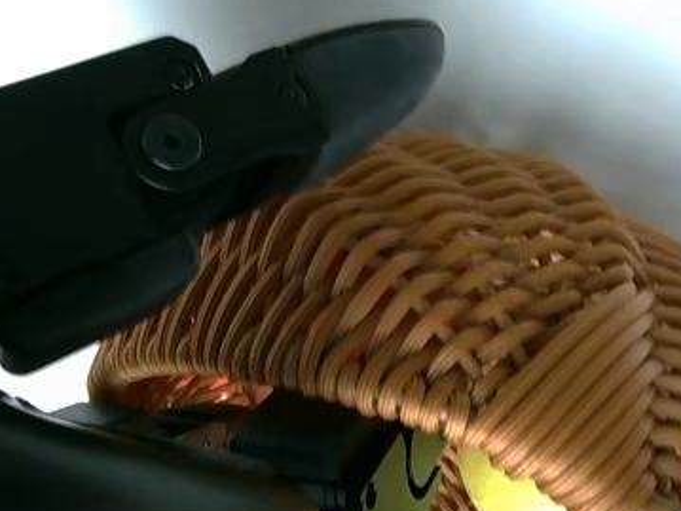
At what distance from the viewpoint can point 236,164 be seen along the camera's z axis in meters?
0.09

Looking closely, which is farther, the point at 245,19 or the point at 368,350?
the point at 245,19

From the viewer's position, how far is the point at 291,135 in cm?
9.0

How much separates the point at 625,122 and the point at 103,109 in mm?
113

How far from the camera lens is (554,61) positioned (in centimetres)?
14.9

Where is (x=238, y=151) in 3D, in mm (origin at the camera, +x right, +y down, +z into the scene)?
(-12, -12, 86)

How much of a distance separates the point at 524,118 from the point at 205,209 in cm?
9.5

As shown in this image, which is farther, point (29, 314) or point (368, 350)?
point (368, 350)

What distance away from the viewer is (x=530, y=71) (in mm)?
151

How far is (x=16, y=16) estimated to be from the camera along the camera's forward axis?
156 mm

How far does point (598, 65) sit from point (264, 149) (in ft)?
0.29

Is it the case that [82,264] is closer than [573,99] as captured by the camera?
Yes

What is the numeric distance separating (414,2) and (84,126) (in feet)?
0.27

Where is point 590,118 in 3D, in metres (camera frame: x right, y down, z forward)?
(0.052, -0.028, 0.158)

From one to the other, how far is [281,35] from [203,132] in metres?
0.07

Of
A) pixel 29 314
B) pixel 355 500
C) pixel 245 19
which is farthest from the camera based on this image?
pixel 245 19

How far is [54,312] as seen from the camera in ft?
0.25

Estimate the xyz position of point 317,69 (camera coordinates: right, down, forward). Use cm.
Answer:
(-0.3, -2.3, 9.6)

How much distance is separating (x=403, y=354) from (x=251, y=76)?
4.3 centimetres

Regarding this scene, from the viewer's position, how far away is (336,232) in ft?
0.37

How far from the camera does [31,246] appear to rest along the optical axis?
0.07 meters

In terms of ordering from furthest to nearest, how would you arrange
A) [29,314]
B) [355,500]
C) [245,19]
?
1. [245,19]
2. [355,500]
3. [29,314]

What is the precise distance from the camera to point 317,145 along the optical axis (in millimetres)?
92
